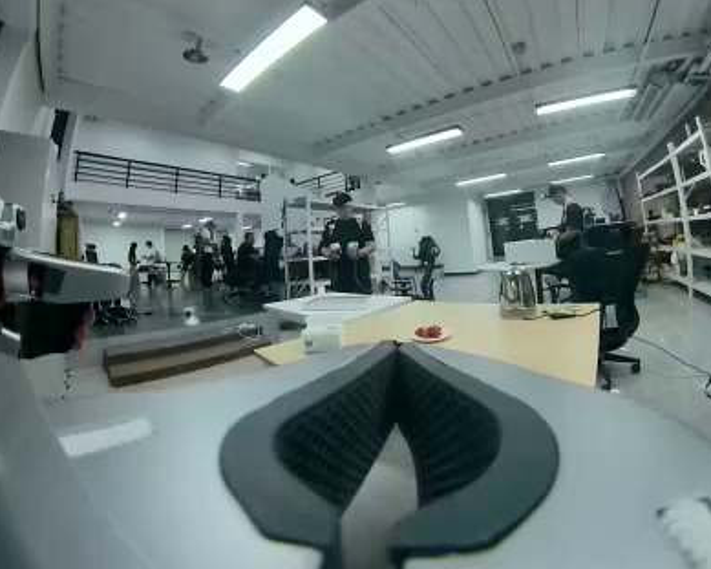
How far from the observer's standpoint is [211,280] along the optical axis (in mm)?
5343

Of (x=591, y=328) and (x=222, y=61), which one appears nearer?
(x=591, y=328)

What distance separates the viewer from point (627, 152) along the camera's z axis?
309.4 cm

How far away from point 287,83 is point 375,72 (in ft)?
3.076

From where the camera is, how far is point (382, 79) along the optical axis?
2.342 meters

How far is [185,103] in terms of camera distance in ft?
8.431

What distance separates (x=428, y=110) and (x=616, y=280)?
111.00 inches

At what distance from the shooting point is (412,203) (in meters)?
5.523

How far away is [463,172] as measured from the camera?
4.780 meters

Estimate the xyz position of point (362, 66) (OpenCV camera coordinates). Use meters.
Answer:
(0.005, -2.059, 2.127)

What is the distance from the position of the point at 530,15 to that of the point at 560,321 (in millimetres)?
2367

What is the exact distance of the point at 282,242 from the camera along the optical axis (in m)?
4.421

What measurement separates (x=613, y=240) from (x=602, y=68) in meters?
2.151

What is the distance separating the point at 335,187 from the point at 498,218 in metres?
3.371

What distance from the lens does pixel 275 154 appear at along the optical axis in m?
3.944

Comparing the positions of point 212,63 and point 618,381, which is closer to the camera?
point 618,381

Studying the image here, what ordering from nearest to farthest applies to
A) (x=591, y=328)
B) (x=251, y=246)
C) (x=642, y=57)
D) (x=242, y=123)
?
(x=591, y=328)
(x=642, y=57)
(x=242, y=123)
(x=251, y=246)

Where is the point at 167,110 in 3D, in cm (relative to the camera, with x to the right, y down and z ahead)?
(-239.0, -191.5, 266.0)

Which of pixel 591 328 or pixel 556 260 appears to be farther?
pixel 556 260

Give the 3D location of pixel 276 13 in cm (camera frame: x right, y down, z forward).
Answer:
(-68.2, -191.3, 141.2)

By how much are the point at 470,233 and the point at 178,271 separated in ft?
20.211

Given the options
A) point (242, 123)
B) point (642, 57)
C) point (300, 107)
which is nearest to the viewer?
point (642, 57)

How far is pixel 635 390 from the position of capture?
1331 millimetres
